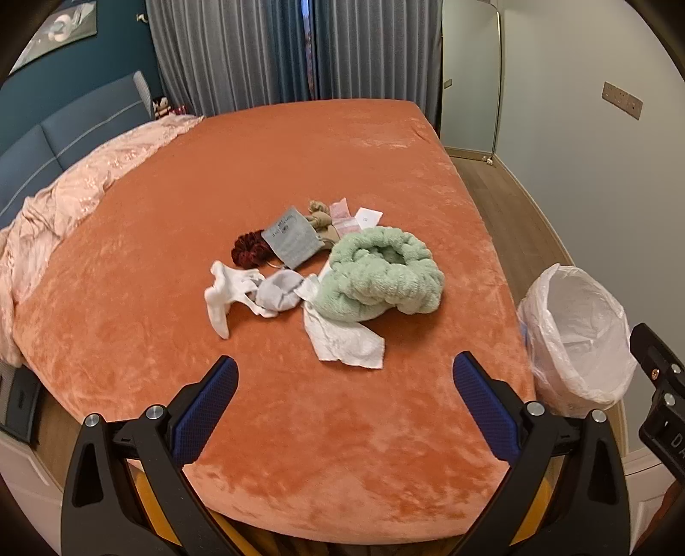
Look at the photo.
From where the picture was taken, the point at (247, 476) is about 21 centimetres away.
From where the picture was taken, the point at (272, 90) is about 164 centimetres away.
From where the picture was taken, the point at (386, 116) is about 100 centimetres away.
From where the picture was taken, the point at (530, 337) is about 30 centimetres away.
From where the picture was taken, the point at (546, 176) is about 113 centimetres away.
From where the picture was taken, the point at (302, 267) is about 42 centimetres away.
The point at (451, 428) has a depth from the camera of 24 centimetres.
